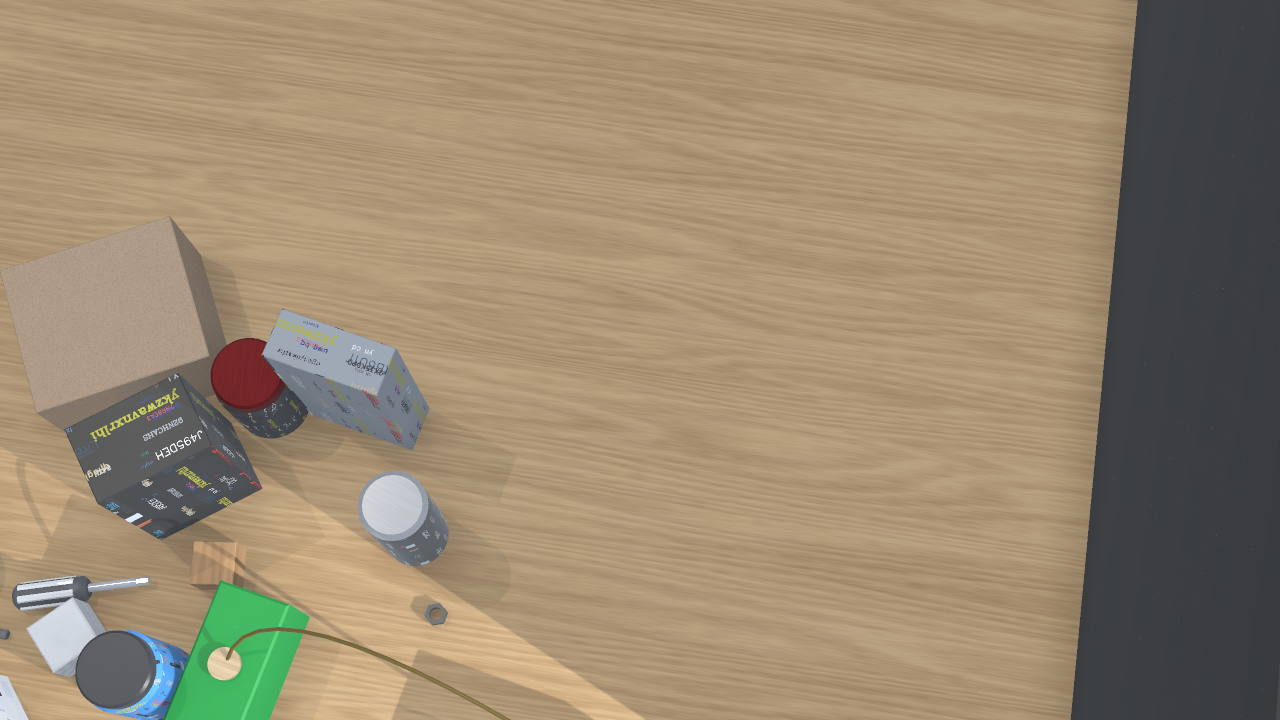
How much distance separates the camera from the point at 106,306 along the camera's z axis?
1.36m

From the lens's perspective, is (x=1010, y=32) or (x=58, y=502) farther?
(x=1010, y=32)

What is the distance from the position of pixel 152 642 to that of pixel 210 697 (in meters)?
0.06

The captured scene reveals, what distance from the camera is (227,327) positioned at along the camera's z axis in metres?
1.46

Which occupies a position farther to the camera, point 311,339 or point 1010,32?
point 1010,32

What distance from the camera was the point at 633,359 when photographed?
1444 mm

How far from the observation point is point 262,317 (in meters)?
1.46

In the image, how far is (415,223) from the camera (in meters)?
1.48

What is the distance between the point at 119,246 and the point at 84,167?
16.1cm

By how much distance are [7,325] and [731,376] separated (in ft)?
2.02

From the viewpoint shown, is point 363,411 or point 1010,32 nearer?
point 363,411

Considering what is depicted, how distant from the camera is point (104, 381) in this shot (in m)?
1.34

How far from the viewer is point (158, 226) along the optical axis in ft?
4.52

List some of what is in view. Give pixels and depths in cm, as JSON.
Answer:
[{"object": "jar", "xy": [255, 390], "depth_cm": 133.7}, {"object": "can", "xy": [403, 518], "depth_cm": 127.5}]

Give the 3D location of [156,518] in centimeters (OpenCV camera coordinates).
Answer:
(-38.0, 12.5, 135.0)

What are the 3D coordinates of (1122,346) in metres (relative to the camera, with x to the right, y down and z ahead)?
(0.387, -0.011, 1.378)

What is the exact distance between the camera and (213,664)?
1.30 m

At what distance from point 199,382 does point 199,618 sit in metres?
0.19
